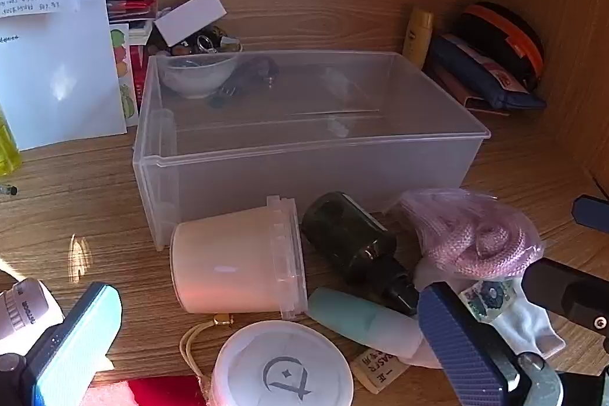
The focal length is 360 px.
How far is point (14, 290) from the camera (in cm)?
14.3
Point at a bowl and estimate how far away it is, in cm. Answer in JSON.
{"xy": [196, 74], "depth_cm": 32.3}
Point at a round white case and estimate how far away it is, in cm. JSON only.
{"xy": [284, 387], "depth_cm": 13.8}
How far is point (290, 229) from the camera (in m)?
0.172
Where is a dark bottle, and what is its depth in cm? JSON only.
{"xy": [351, 241], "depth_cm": 20.3}
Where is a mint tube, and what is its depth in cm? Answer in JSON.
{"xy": [363, 320], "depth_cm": 18.0}
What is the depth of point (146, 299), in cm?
20.8
